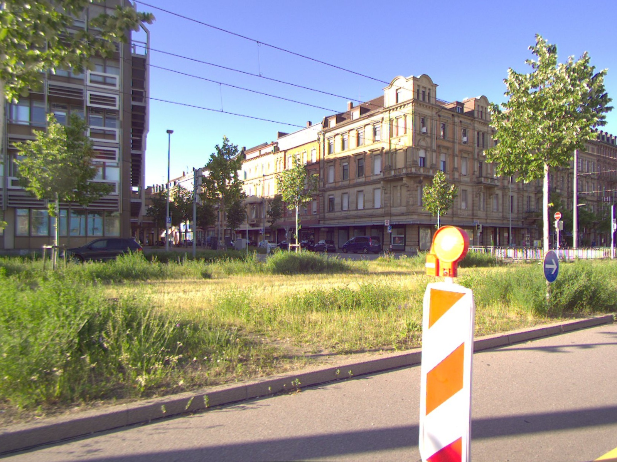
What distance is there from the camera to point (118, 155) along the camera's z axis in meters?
30.1

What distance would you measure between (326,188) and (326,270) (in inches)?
1544

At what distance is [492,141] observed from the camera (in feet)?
31.6

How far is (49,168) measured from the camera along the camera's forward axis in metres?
13.5

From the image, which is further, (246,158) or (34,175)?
(246,158)

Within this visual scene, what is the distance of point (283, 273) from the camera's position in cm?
1386

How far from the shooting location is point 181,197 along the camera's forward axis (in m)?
61.1

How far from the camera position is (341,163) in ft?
169

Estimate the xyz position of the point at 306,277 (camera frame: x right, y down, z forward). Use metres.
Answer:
(-0.07, 1.48, 12.67)

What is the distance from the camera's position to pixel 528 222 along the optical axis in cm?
5338

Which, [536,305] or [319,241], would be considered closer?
[536,305]

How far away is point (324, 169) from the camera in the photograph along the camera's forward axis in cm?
5398

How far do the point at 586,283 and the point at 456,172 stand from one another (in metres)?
42.6

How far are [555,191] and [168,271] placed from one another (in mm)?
64482

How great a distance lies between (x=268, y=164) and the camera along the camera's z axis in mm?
66083

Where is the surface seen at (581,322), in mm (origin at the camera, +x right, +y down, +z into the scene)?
(4650, 1501, 6558)

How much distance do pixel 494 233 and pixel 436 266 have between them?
181 ft

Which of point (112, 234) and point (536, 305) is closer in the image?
point (536, 305)

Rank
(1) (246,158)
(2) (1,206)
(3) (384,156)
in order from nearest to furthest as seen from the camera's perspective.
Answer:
1. (2) (1,206)
2. (3) (384,156)
3. (1) (246,158)

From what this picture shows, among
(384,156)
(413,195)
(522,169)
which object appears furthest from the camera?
(384,156)

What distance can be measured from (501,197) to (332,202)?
23.1 meters

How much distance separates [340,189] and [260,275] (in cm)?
3961

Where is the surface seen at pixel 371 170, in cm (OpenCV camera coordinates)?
(780, -714, 4700)
